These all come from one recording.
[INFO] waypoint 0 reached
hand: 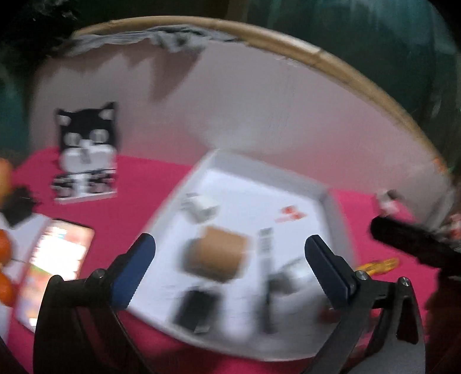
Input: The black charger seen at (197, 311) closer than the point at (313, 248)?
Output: No.
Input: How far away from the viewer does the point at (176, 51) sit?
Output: It's about 0.22 meters away.
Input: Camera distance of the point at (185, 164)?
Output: It's roughly 0.35 meters from the lens.
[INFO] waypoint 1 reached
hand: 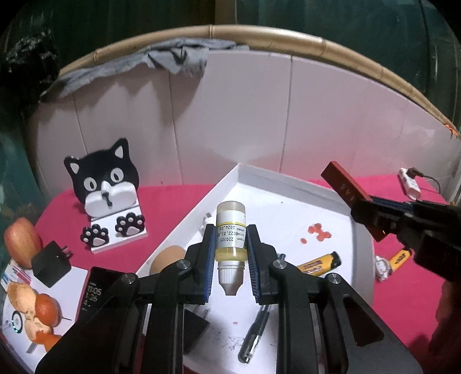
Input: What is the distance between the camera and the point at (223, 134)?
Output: Depth: 0.30 meters.
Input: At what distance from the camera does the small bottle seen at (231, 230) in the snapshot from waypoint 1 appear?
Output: It's about 0.11 meters away.
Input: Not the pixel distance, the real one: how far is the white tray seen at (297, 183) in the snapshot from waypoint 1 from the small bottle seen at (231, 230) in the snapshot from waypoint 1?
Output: ~0.24 meters
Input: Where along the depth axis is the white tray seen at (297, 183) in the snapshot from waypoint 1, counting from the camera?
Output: I'd estimate 0.31 meters.
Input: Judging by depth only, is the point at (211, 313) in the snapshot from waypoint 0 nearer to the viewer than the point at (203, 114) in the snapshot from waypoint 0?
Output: Yes.
